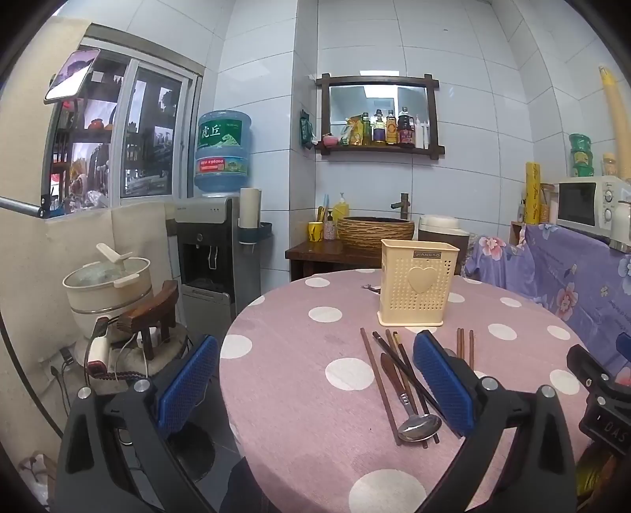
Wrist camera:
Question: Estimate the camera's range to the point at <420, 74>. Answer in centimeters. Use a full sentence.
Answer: From the viewpoint of this photo, the point at <420, 74> is 107.0 cm away.

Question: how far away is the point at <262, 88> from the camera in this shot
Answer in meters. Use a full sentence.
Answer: From where the picture was taken, the point at <262, 88> is about 0.996 m away.

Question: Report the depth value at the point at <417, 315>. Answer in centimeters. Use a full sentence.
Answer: Along the camera's viewing axis, the point at <417, 315> is 43.3 cm out.

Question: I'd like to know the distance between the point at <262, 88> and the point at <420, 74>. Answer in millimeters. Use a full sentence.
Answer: In the real scene, the point at <262, 88> and the point at <420, 74> are separated by 992 mm, point to point.

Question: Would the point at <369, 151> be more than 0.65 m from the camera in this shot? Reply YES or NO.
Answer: YES

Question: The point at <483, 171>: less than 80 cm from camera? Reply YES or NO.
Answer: NO

